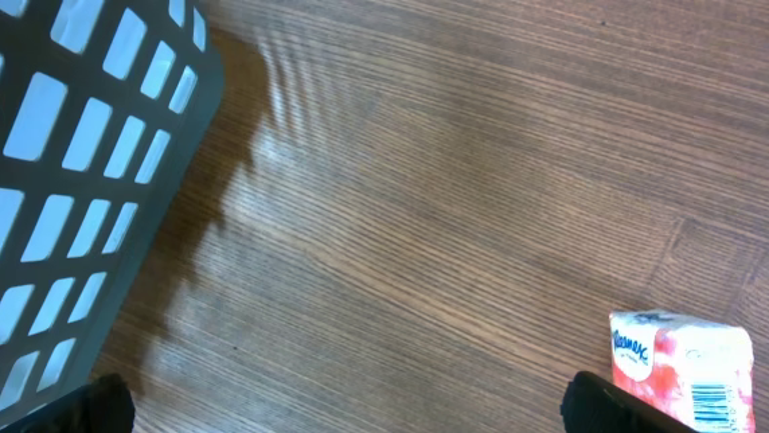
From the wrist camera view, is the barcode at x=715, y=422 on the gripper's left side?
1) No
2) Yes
1) No

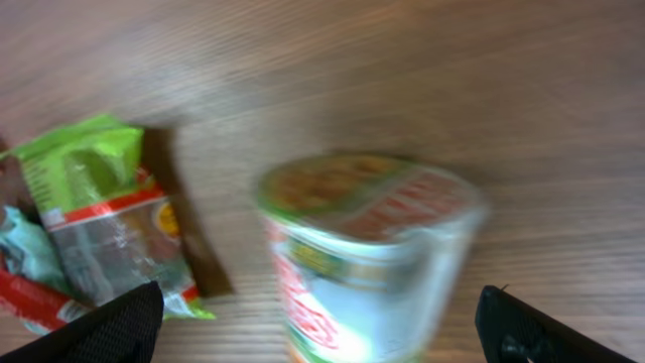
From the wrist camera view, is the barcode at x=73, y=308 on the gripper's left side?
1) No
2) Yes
2) Yes

